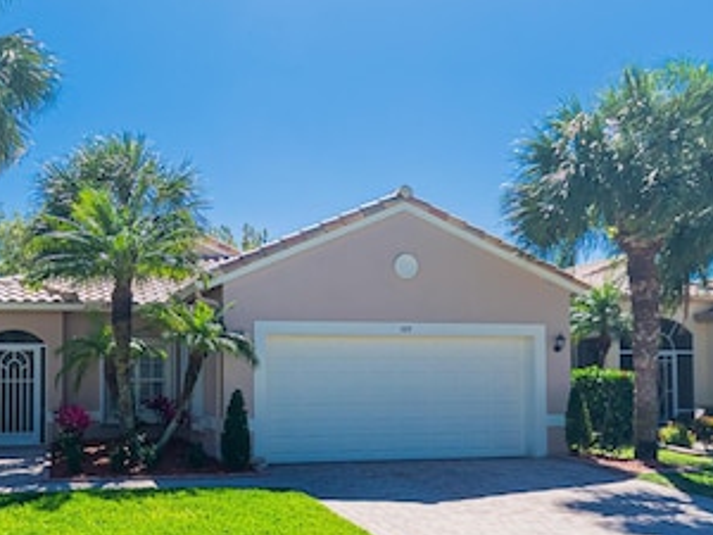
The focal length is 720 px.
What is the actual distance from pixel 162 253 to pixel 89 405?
558cm

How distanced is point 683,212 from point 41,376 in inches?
562

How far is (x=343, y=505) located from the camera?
10738 mm

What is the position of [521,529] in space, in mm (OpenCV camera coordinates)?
(2164, 3538, 9853)

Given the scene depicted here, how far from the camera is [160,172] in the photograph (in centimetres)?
1663

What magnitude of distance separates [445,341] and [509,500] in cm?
475

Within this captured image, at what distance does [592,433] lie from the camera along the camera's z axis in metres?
17.3

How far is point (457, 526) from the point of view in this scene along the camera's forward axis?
9786mm

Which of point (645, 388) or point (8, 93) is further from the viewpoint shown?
point (645, 388)

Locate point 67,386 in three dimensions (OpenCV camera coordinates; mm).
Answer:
(-7048, 2882, 16481)

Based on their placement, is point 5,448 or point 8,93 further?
point 5,448

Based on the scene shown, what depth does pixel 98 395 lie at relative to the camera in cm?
1685

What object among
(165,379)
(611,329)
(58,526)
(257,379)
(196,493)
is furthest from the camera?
(611,329)

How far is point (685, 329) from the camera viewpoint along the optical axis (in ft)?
84.4

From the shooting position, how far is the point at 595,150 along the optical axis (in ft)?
50.5

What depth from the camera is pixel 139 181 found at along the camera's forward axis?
52.6 feet

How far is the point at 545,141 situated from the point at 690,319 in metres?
12.1

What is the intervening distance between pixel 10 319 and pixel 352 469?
29.6 ft

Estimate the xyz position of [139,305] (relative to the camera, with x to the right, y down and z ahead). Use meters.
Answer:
(-4.80, 0.83, 15.26)

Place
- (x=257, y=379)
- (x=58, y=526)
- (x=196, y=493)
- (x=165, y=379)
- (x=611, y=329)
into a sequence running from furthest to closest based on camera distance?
(x=611, y=329) > (x=165, y=379) > (x=257, y=379) > (x=196, y=493) > (x=58, y=526)

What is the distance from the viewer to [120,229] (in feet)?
43.4

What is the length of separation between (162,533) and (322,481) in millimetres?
4723

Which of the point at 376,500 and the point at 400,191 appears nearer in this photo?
the point at 376,500
